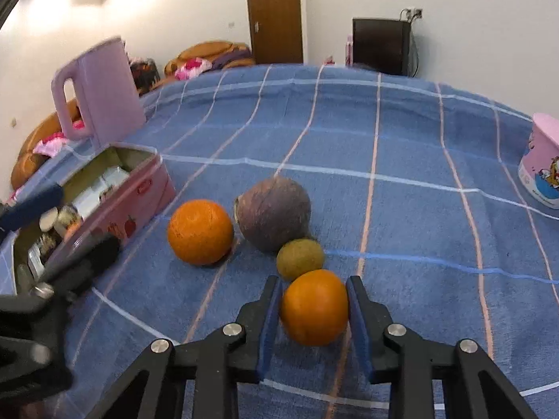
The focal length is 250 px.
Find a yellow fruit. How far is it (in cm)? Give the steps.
Pixel: (299, 257)
Edges: (277, 267), (321, 247)
Size in pixels = sqrt((321 - 277)^2 + (267 - 247)^2) = 48 px
Real size: about 2.8 cm
Distance = focal length * real size / size in pixels = 250 * 2.8 / 48 = 14.6 cm
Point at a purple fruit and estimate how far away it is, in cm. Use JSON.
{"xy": [272, 215], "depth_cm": 13.9}
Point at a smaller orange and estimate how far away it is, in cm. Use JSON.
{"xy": [201, 228], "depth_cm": 14.2}
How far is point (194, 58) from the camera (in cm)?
275.7
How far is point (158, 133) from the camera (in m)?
0.34
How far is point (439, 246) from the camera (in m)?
0.16
